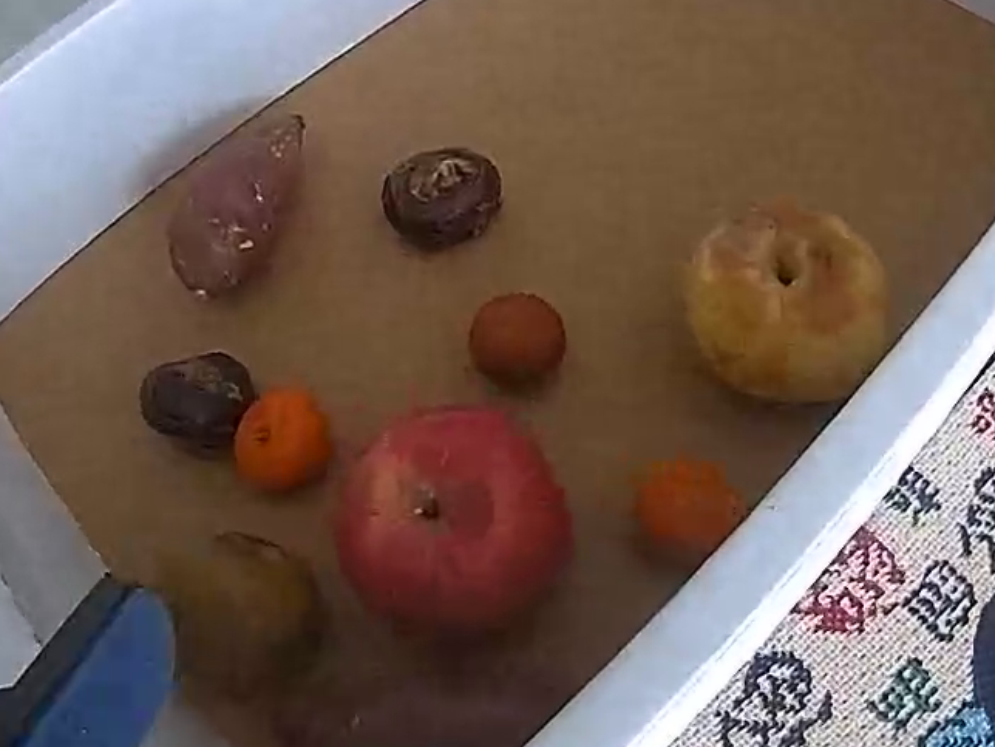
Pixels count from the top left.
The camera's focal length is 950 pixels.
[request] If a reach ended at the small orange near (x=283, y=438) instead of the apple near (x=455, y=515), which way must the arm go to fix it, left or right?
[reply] right
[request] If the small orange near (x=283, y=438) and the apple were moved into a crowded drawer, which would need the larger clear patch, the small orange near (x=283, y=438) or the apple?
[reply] the apple
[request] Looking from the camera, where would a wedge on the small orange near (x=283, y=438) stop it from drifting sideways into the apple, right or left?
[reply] right
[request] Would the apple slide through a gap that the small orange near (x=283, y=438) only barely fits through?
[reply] no
